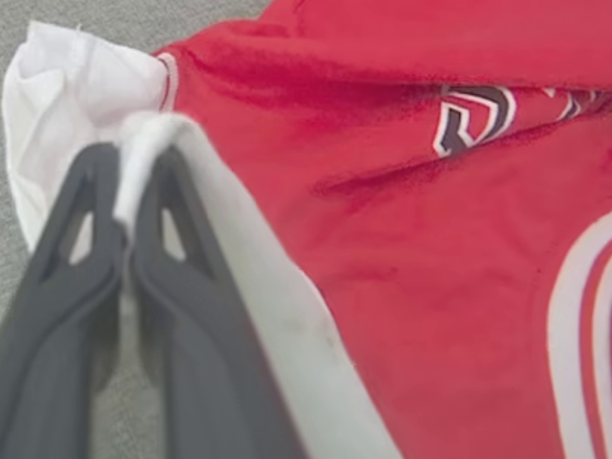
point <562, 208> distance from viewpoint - 10 in
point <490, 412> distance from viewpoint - 8 in
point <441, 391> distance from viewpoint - 8 in
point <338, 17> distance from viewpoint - 11 in
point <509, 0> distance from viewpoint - 11 in
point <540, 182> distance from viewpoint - 10 in
